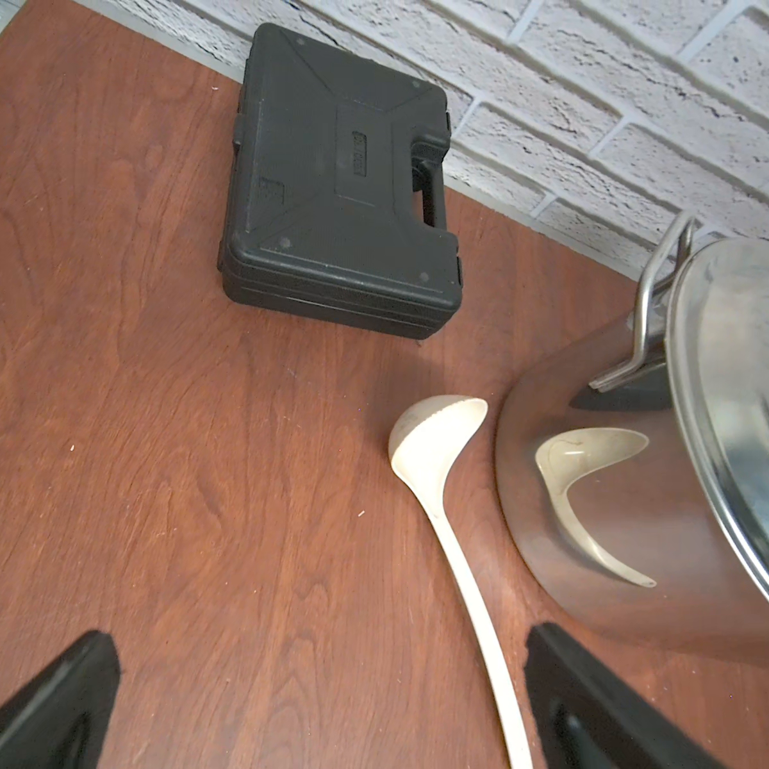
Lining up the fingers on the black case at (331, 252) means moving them 0.005 metres right and 0.034 metres up.
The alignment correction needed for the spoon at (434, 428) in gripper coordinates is 0.077 metres right and 0.067 metres down.
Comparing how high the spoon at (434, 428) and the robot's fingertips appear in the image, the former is higher.
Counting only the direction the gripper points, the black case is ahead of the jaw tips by 0.259 metres.
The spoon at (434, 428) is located 0.222 metres from the end effector's fingertips.
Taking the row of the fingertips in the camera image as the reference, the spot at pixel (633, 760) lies below it.
